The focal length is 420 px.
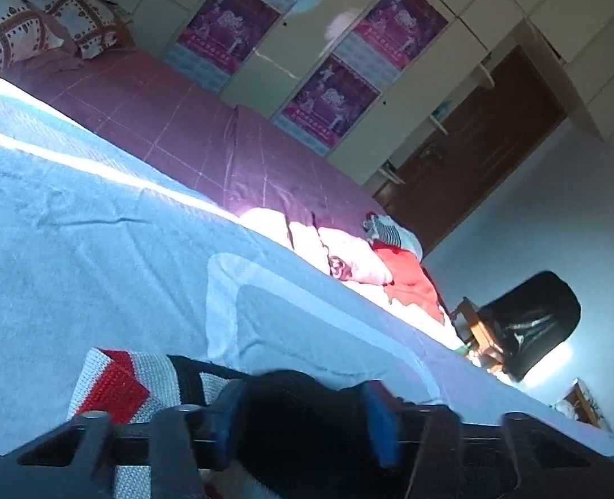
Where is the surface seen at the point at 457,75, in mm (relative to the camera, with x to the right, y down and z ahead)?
(953, -1140, 2446)

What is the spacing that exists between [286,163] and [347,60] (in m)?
1.168

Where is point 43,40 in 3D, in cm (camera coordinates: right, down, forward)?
(-62.9, -52.1, 78.0)

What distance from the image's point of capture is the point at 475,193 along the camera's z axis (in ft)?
11.650

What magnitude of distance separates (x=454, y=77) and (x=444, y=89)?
111 mm

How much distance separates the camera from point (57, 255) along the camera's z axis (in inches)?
7.58

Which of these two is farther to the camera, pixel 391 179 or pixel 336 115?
pixel 391 179

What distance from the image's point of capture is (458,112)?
309.8cm

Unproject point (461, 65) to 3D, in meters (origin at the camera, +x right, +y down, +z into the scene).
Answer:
(0.974, -1.198, 2.409)

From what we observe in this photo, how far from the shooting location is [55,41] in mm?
833

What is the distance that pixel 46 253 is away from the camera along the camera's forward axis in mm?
187

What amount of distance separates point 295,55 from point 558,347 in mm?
2511

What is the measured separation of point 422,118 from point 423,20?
65.8 cm

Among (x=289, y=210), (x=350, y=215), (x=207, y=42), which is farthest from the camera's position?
(x=207, y=42)

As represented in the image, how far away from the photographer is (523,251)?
306.4cm

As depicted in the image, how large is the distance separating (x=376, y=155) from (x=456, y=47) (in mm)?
905

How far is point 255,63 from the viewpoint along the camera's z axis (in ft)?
7.404

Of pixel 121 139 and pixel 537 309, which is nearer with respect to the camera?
pixel 121 139

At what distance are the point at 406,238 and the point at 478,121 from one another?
208.6 cm

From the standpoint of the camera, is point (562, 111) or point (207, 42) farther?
point (562, 111)

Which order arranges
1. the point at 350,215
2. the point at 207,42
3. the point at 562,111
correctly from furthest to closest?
the point at 562,111, the point at 207,42, the point at 350,215

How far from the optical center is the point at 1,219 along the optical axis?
17.8cm

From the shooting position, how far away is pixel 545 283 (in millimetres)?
2621
